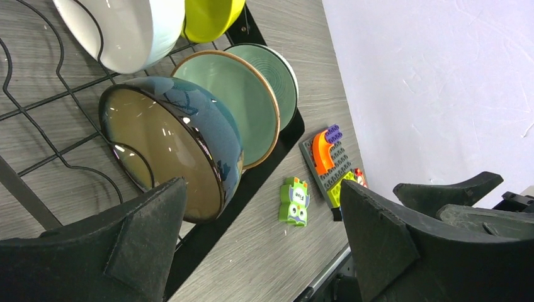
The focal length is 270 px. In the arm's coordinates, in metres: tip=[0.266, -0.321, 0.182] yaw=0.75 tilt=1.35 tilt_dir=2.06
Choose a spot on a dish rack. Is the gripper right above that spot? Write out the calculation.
Dish rack: at (38, 201)
Going straight down, the gripper lands at: (131, 212)
Gap right in the image ≈ -0.080 m
Gap up in the image ≈ -0.009 m, ignoring height (the point only appears above the landing spot because of the viewpoint)
Image right, in the arm's axes = (cos(yaw), sin(yaw)) = (cos(0.75), sin(0.75)) = (0.732, 0.682)
Image up, in the arm's axes = (-sin(yaw), cos(yaw)) = (-0.682, 0.732)
Move = gap right · image right + gap up · image up = -0.080 · (0.732, 0.682) + (-0.009) · (-0.682, 0.732) = (-0.052, -0.061) m
Target = tip + move = (0.266, -0.321) + (-0.052, -0.061) = (0.214, -0.382) m
Distance to move = √((-0.052)² + (-0.061)²) = 0.080 m
Lined up (within 0.02 m)? 0.080 ≥ 0.02, so no
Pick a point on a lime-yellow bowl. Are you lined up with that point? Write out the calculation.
Lime-yellow bowl: at (212, 15)
Going straight down, the gripper lands at: (131, 212)
Gap right in the image ≈ 0.014 m
Gap up in the image ≈ 0.192 m
Image right, in the arm's axes = (cos(yaw), sin(yaw)) = (cos(0.75), sin(0.75)) = (0.732, 0.682)
Image up, in the arm's axes = (-sin(yaw), cos(yaw)) = (-0.682, 0.732)
Move = gap right · image right + gap up · image up = 0.014 · (0.732, 0.682) + 0.192 · (-0.682, 0.732) = (-0.121, 0.150) m
Target = tip + move = (0.266, -0.321) + (-0.121, 0.150) = (0.145, -0.171) m
Distance to move = √((-0.121)² + 0.150²) = 0.193 m
Lined up (within 0.02 m)? 0.193 ≥ 0.02, so no
